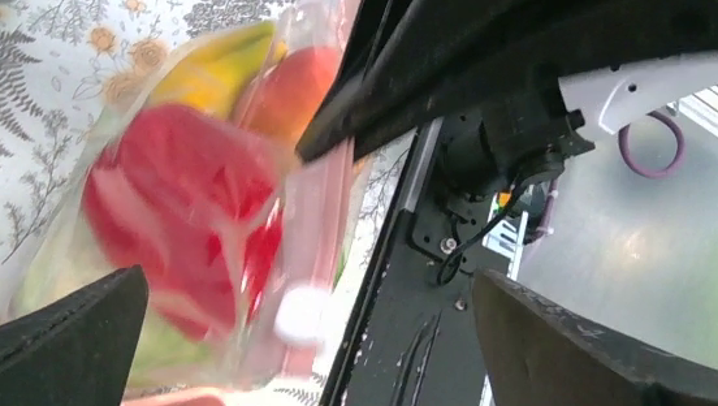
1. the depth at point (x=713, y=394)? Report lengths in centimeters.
7.1 cm.
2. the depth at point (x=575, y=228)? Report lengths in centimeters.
60.0 cm.
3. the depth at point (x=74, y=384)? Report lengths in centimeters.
10.2 cm.
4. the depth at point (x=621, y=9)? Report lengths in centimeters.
11.2 cm.
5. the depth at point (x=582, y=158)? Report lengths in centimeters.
63.9 cm.
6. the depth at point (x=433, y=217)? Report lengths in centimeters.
51.2 cm.
